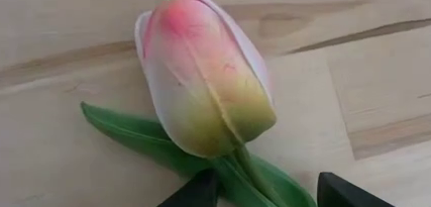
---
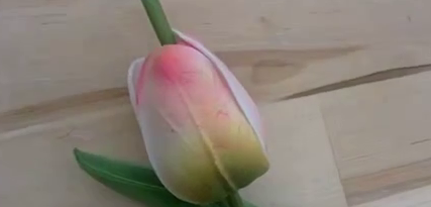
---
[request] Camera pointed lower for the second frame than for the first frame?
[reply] no
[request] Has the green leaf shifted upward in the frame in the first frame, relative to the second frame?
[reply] yes
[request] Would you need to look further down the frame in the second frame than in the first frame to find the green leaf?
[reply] yes
